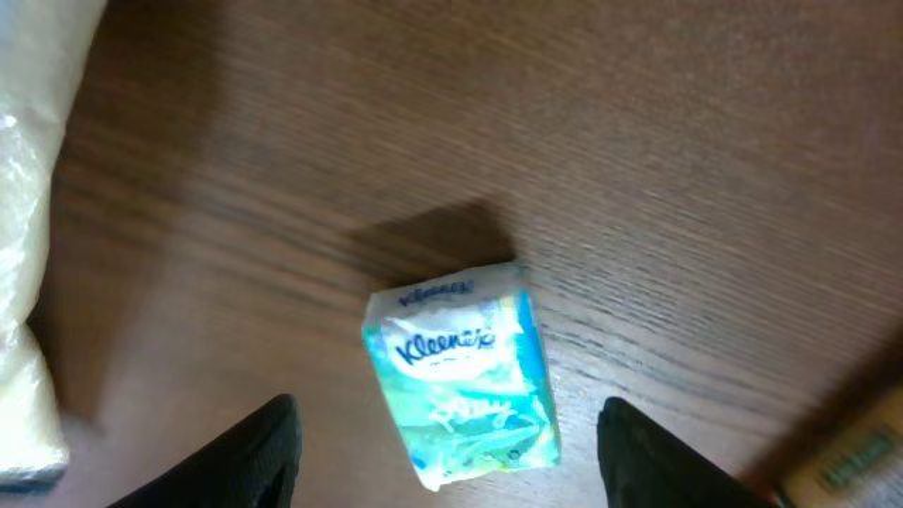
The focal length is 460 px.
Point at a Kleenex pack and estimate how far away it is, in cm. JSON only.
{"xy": [449, 326], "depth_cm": 12.9}
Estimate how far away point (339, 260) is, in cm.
16.1
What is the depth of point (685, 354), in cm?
17.4
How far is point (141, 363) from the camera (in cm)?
18.0
